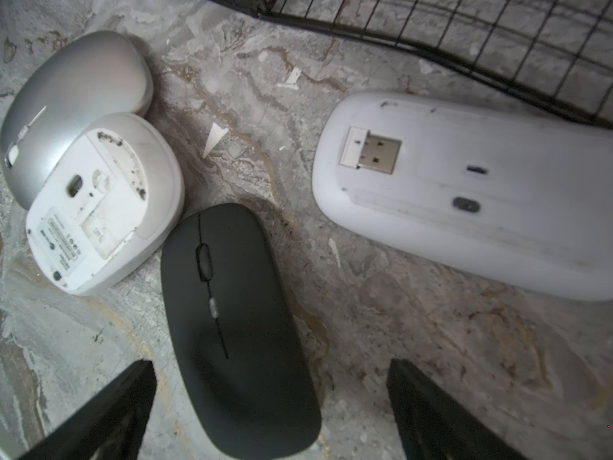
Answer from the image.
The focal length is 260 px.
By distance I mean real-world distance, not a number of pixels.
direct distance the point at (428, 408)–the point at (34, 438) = 23.3 centimeters.
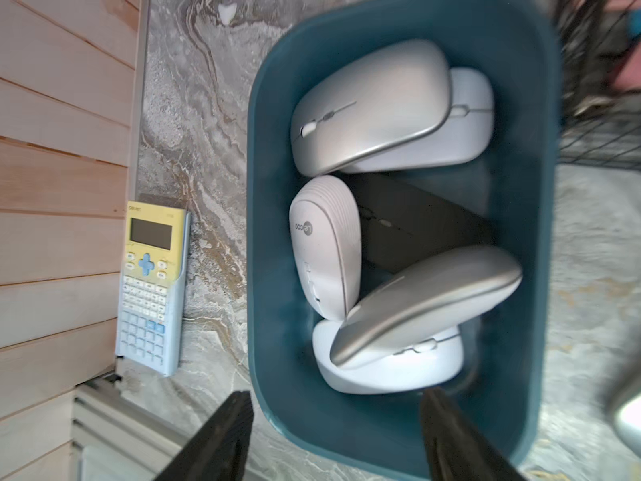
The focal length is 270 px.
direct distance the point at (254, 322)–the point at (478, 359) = 15.3 centimeters.
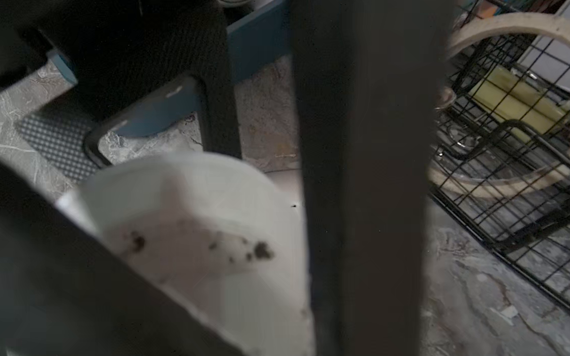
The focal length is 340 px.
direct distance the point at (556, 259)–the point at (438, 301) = 7.4 centimeters.
